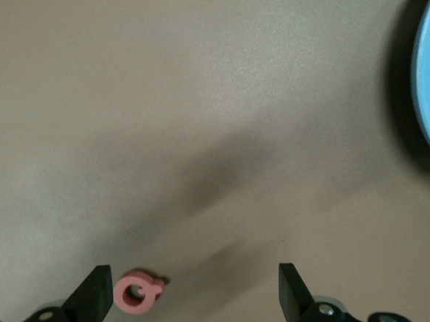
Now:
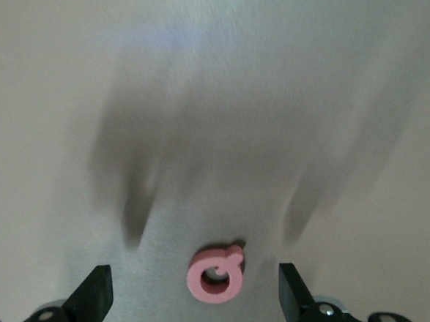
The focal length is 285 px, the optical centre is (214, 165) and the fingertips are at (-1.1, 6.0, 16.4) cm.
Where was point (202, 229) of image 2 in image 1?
[147, 257]
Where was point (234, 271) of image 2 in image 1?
[151, 296]
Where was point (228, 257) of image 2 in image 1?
[152, 285]
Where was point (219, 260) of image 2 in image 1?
[145, 283]
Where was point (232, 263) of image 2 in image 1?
[153, 290]
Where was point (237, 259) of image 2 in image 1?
[157, 290]
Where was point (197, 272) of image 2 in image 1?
[126, 283]
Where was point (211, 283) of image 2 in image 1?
[130, 296]
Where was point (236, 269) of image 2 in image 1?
[152, 296]
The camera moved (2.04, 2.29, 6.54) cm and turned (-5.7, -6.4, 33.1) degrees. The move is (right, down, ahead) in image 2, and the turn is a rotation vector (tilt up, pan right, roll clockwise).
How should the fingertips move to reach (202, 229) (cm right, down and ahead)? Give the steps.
Match in image 1: (147, 257)
Lens distortion: small
Corrected for the turn = (147, 257) rotated by (5.7, 6.4, -33.1) degrees = (230, 239)
Shift in x = 230 - 202 = 28 px
Pixels from centre = 230 - 214 = 16 px
Depth = (focal length · move right - pixels from centre · move ahead) / shift = (285 · 2.04 - 16 · 6.54) / 28 = (581.4 - 104.64) / 28 = 476.76 / 28 = 17.0 cm
Right of the camera = (x - centre x) · depth / focal length = (202 - 214) · 17.0 / 285 = -0.7 cm
Down from the camera = (y - centre y) · depth / focal length = (229 - 165) · 17.0 / 285 = 3.8 cm
From the fingertips = (right, down, depth) - fingertips = (-0.7, 3.8, 17.0) - (-1.1, 6.0, 16.4) = (0.4, -2.2, 0.6) cm
If I closed now, would that point be between the fingertips? no
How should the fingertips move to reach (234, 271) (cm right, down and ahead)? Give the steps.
Match in image 1: (151, 296)
Lens distortion: small
Corrected for the turn = (151, 296) rotated by (5.7, 6.4, -33.1) degrees = (254, 268)
Shift in x = 254 - 234 = 20 px
Pixels from centre = 254 - 214 = 40 px
Depth = (focal length · move right - pixels from centre · move ahead) / shift = (285 · 2.04 - 40 · 6.54) / 20 = (581.4 - 261.6) / 20 = 319.8 / 20 = 16.0 cm
Right of the camera = (x - centre x) · depth / focal length = (234 - 214) · 16.0 / 285 = 1.1 cm
Down from the camera = (y - centre y) · depth / focal length = (271 - 165) · 16.0 / 285 = 6.0 cm
From the fingertips = (right, down, depth) - fingertips = (1.1, 6.0, 16.0) - (-1.1, 6.0, 16.4) = (2.2, 0.0, -0.4) cm
If I closed now, would that point be between the fingertips? maybe
